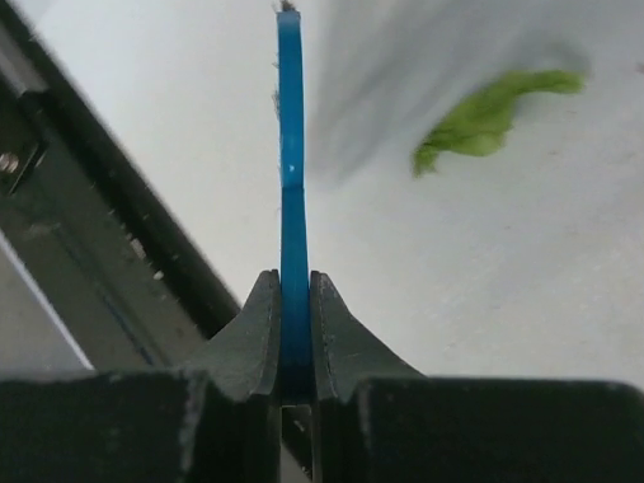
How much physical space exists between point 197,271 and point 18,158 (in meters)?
0.170

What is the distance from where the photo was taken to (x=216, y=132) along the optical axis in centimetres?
30.1

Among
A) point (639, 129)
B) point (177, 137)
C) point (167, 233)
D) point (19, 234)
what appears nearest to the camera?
point (639, 129)

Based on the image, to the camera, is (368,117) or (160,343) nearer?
(368,117)

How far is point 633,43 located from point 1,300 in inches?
19.74

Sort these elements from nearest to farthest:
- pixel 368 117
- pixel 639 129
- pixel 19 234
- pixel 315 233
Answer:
pixel 639 129, pixel 368 117, pixel 315 233, pixel 19 234

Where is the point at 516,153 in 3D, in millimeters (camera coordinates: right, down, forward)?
(91, -42, 235)

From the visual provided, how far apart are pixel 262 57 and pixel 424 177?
0.113 m

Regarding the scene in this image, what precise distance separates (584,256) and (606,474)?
0.228m

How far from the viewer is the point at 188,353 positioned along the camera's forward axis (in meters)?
0.356

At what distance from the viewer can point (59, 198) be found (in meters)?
0.372

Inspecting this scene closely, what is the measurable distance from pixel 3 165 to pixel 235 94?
21.3 cm

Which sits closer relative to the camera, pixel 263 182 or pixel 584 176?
pixel 584 176

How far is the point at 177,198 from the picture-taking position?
0.327 meters

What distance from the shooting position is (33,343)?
0.436 metres

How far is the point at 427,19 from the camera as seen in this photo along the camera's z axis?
0.235m

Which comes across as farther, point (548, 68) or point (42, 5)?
point (42, 5)

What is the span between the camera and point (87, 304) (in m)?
0.388

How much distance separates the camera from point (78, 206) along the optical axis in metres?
0.365

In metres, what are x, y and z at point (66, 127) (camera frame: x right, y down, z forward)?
(-0.193, -0.086, 0.363)

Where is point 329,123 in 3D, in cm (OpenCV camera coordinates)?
(0.4, -6.4, 26.9)

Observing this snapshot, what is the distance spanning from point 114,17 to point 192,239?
0.153 meters

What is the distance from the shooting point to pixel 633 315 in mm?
233
